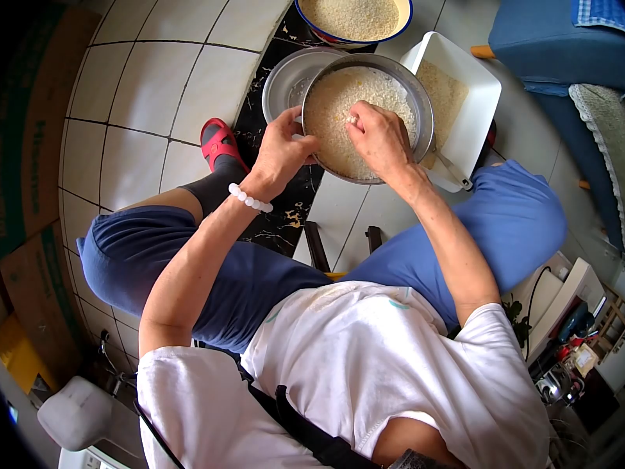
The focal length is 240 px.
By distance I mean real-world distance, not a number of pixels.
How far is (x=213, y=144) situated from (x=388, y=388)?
595 millimetres

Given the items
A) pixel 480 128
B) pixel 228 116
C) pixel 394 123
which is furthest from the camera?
pixel 228 116

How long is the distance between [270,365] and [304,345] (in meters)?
0.058

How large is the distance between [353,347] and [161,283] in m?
0.231

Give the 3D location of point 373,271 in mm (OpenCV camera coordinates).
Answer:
(108, 66, 413)

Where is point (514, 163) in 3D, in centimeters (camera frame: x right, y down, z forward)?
(40.4, -14.7, 33.8)

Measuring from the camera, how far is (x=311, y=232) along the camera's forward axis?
636 millimetres

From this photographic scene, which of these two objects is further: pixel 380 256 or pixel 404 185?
pixel 380 256

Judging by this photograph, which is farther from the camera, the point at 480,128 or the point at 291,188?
the point at 291,188

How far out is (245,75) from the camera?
1.740 feet

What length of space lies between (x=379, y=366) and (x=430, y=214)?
192 millimetres

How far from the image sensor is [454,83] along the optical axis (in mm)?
466

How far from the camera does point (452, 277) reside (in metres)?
0.285

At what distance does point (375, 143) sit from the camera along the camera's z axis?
265 millimetres

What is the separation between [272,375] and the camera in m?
0.266

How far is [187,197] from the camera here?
0.376m

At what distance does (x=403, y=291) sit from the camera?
34.1 centimetres

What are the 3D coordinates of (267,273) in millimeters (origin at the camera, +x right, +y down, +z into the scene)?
(-74, 64, 389)

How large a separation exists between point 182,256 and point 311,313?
0.183 metres

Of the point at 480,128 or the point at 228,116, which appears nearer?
the point at 480,128

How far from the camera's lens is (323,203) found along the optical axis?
0.653m

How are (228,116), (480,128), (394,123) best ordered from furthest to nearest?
(228,116)
(480,128)
(394,123)

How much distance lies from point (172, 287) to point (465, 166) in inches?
23.45
